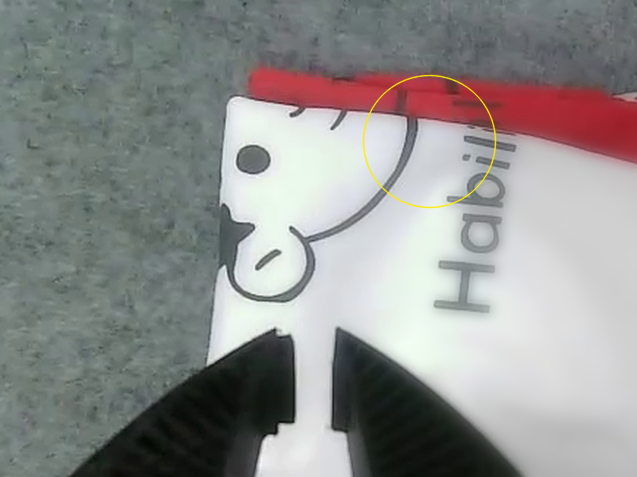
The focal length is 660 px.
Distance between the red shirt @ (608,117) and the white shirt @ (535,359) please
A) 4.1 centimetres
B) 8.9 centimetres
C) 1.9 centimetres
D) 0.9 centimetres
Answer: B) 8.9 centimetres
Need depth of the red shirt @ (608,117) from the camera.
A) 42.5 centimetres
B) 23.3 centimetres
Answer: B) 23.3 centimetres
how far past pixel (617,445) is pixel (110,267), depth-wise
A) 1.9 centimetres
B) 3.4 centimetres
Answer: B) 3.4 centimetres
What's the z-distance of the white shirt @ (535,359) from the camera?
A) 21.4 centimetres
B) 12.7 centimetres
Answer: A) 21.4 centimetres
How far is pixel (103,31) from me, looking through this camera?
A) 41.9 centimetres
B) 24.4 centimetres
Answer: B) 24.4 centimetres
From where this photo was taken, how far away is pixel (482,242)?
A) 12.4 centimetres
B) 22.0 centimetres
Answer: B) 22.0 centimetres
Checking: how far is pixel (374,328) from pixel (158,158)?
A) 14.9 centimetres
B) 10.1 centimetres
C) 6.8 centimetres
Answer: B) 10.1 centimetres
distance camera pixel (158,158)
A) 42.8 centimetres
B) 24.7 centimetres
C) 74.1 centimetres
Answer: B) 24.7 centimetres
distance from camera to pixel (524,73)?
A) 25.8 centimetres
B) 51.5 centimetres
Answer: A) 25.8 centimetres
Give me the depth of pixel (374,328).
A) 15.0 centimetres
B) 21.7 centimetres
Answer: B) 21.7 centimetres
